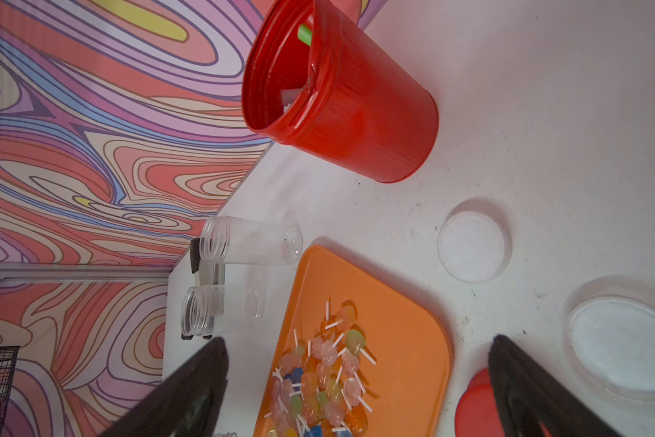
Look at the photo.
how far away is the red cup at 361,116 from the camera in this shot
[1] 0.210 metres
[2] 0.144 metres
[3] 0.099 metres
1
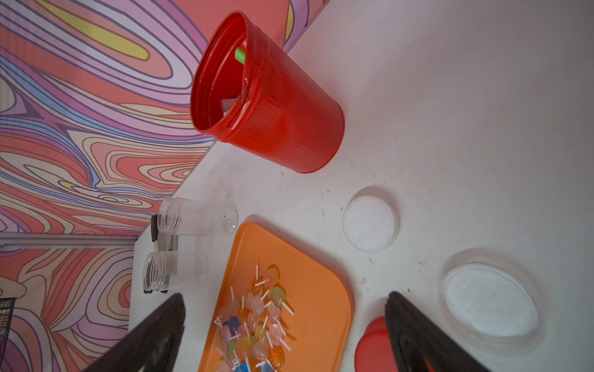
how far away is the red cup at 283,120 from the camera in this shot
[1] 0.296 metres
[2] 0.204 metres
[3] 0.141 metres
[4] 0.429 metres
2
